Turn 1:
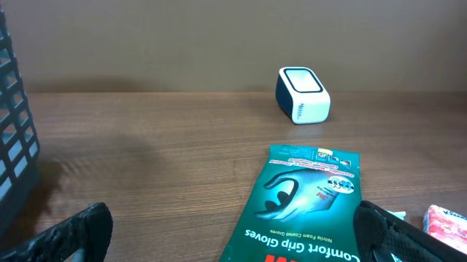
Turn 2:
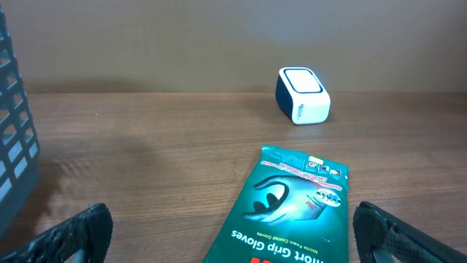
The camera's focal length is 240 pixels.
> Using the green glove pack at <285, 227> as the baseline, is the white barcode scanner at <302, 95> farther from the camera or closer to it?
Farther.
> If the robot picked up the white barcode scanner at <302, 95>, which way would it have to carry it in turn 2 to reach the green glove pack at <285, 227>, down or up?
Down.
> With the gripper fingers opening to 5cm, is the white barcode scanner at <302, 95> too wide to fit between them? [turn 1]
Yes.
